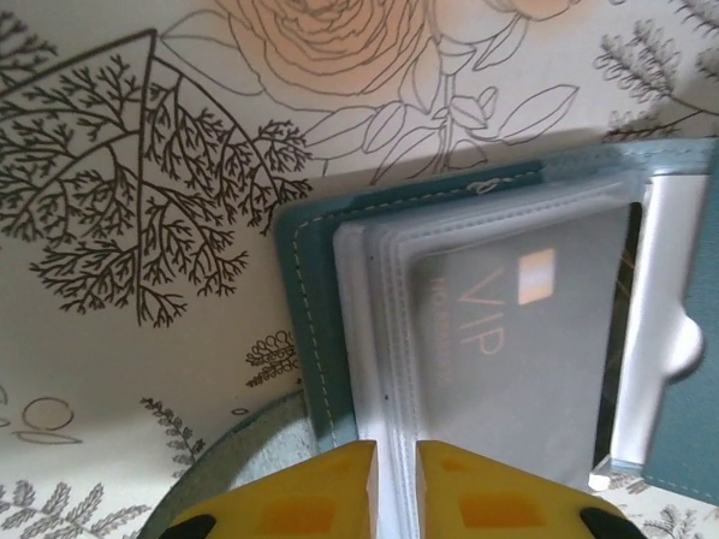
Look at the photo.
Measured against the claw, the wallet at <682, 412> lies right.
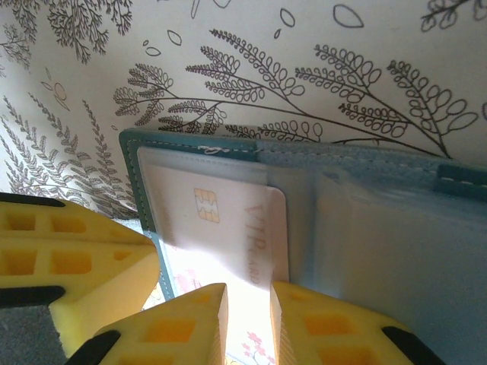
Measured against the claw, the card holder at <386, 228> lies right.
